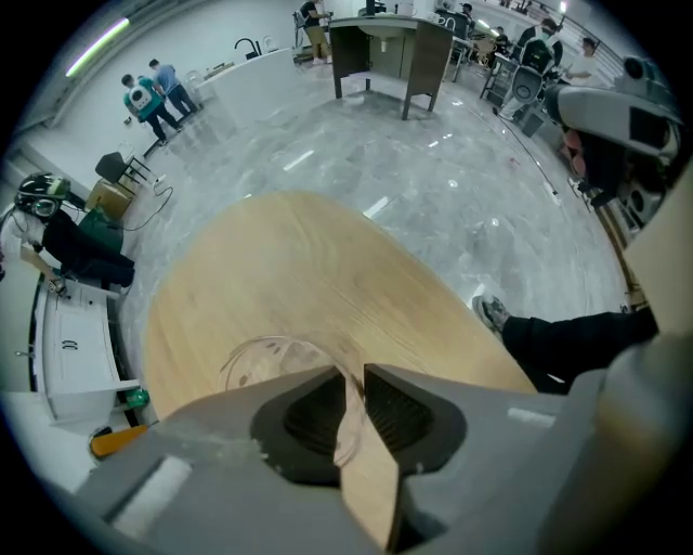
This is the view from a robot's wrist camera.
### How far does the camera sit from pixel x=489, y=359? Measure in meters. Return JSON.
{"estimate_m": 0.142}

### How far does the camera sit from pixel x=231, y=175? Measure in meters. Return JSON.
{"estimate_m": 0.818}

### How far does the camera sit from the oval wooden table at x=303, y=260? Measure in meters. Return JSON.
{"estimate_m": 0.172}

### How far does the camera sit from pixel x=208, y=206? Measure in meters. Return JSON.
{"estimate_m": 0.767}

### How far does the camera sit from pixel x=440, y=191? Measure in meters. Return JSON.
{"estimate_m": 0.718}

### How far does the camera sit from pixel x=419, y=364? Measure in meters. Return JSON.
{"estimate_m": 0.147}

